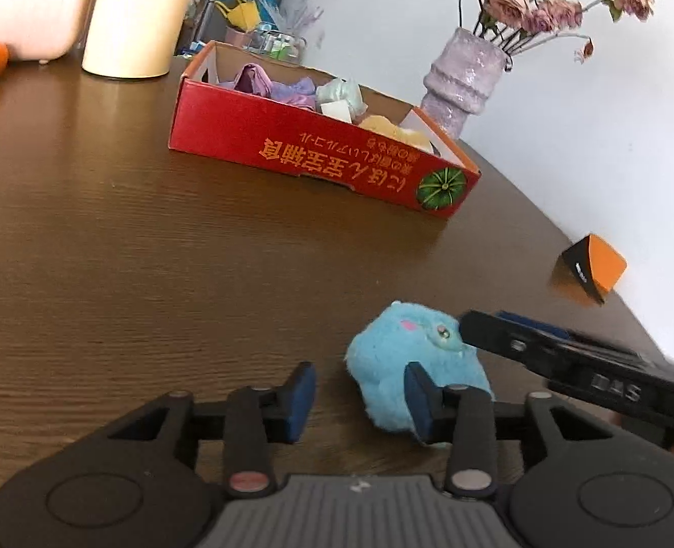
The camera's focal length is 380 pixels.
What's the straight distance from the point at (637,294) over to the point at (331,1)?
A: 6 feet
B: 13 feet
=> A: 6 feet
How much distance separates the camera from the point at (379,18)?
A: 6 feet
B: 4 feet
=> B: 4 feet
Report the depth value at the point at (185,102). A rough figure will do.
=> 1 foot
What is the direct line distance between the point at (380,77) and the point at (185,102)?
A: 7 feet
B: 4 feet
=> B: 4 feet
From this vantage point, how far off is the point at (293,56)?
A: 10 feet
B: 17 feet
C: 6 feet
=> C: 6 feet
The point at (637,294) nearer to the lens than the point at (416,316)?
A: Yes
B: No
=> B: No
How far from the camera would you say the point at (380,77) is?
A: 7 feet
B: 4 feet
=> B: 4 feet
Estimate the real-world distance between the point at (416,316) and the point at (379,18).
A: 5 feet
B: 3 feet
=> A: 5 feet
